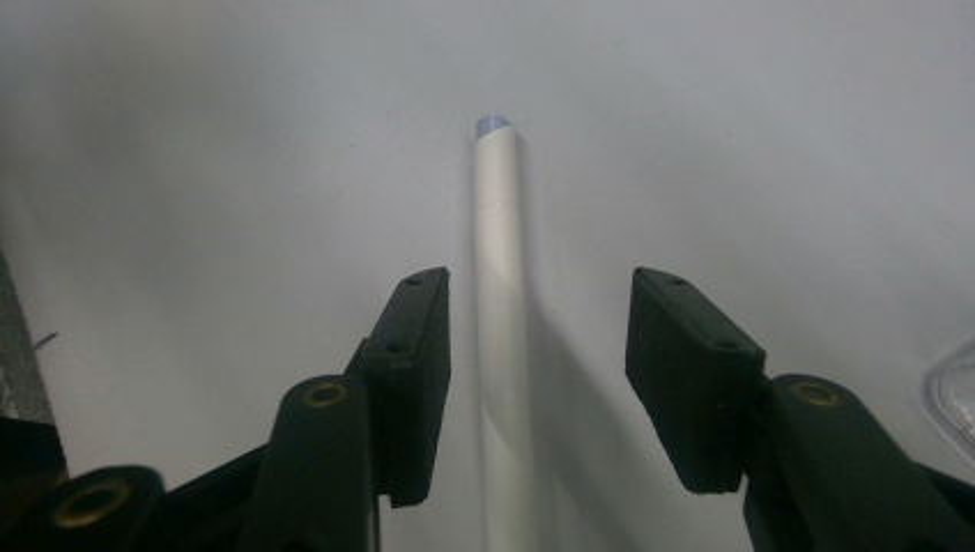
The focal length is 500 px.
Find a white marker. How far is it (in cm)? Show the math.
Pixel: (502, 325)
Opposite edges: (480, 335), (525, 332)
Span in the image = √((525 - 480)² + (335 - 332)²) = 45 px
Actual span ≈ 1.2 cm
Depth = focal length · actual span / span in the image = 500 · 1.2 / 45 = 13.3 cm
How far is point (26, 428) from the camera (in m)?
0.14
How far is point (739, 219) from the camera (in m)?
0.14
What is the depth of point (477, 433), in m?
0.13
